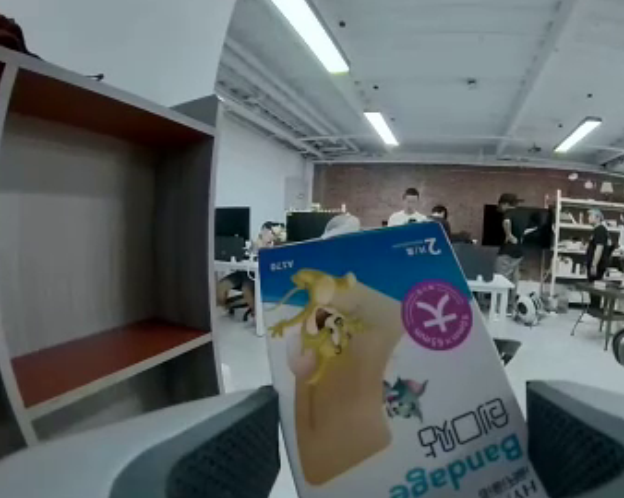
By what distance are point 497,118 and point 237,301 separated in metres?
4.466

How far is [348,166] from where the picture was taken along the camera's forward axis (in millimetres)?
5179

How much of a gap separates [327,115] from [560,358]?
4373 millimetres

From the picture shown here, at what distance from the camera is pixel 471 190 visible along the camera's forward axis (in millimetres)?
4167

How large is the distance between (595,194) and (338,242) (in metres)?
5.661

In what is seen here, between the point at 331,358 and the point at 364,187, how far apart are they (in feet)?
16.990

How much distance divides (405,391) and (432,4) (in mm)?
2611

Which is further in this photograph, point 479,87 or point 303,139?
point 303,139

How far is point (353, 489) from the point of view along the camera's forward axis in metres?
0.068

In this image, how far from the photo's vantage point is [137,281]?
0.421 m

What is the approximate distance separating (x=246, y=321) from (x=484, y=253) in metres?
2.860

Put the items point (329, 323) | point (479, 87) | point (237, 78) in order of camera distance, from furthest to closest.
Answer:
point (237, 78) → point (479, 87) → point (329, 323)

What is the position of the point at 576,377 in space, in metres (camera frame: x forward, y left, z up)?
(1.518, -2.136, -1.126)

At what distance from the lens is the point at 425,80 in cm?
273.3

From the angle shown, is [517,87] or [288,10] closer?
[288,10]

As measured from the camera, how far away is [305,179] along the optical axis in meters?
5.383

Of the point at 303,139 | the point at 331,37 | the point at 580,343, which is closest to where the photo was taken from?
the point at 331,37

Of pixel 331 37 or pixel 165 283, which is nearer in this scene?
pixel 165 283

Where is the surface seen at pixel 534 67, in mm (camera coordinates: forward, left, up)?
(1836, -2004, 1829)

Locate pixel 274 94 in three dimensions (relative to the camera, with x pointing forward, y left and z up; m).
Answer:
(3.336, 0.543, 1.899)

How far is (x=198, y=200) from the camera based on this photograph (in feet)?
1.293

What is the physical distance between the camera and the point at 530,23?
55.31 inches

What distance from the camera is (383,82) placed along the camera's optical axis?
2.961 meters
